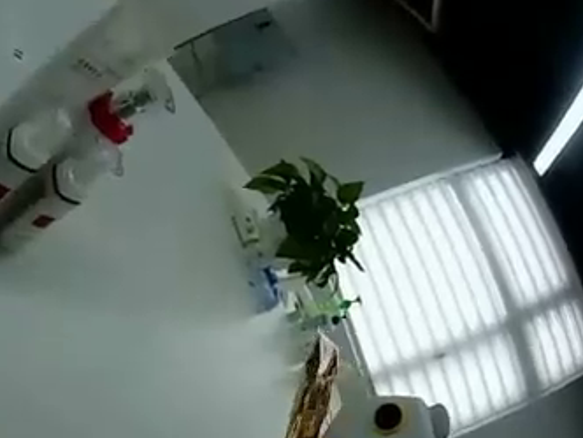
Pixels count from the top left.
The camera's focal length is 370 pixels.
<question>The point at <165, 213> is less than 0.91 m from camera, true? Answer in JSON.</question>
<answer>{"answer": true}</answer>
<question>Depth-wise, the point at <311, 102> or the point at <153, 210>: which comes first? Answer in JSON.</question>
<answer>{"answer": "point at <153, 210>"}</answer>
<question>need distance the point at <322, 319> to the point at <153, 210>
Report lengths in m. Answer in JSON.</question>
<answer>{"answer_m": 0.84}</answer>
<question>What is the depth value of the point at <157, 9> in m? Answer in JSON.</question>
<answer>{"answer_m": 2.22}</answer>
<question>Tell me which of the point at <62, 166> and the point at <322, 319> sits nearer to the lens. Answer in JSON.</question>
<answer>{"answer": "point at <62, 166>"}</answer>
